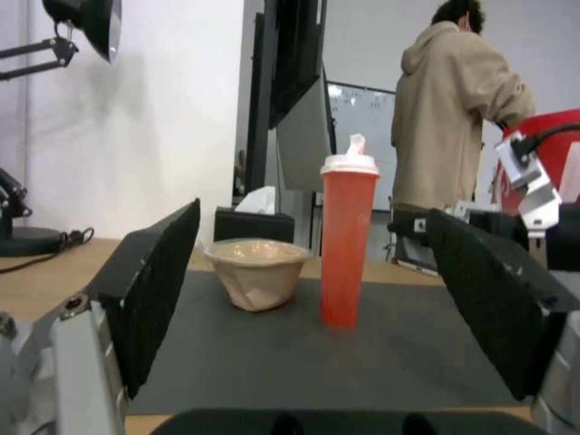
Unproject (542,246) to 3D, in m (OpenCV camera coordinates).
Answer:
(0.226, 0.019, 0.257)

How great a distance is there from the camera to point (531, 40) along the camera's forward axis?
319.5cm

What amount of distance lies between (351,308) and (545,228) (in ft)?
0.785

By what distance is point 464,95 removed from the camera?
1.226m

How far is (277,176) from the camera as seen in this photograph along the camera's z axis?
2.975 m

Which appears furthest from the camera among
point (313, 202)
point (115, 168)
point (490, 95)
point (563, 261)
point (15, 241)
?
point (313, 202)

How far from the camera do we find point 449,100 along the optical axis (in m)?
1.270

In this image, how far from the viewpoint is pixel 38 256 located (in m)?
0.591

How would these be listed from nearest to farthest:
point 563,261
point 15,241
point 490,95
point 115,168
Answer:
point 563,261 → point 15,241 → point 115,168 → point 490,95

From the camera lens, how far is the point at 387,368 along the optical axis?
1.151 ft

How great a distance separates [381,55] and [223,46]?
255.0 centimetres

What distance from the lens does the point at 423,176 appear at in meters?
1.330

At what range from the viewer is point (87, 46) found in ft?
2.536

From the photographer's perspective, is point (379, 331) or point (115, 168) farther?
point (115, 168)

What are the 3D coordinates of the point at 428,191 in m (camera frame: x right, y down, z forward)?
(0.633, -0.090, 1.321)

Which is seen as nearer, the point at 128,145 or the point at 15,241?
the point at 15,241

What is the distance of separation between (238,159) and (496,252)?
2846 millimetres

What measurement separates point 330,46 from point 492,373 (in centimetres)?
287.6

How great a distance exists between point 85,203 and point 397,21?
310.4 centimetres

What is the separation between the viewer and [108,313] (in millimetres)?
72

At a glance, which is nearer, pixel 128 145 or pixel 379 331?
pixel 379 331

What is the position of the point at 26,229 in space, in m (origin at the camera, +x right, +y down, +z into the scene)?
(-0.589, 0.019, 0.651)

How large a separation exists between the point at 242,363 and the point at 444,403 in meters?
0.218
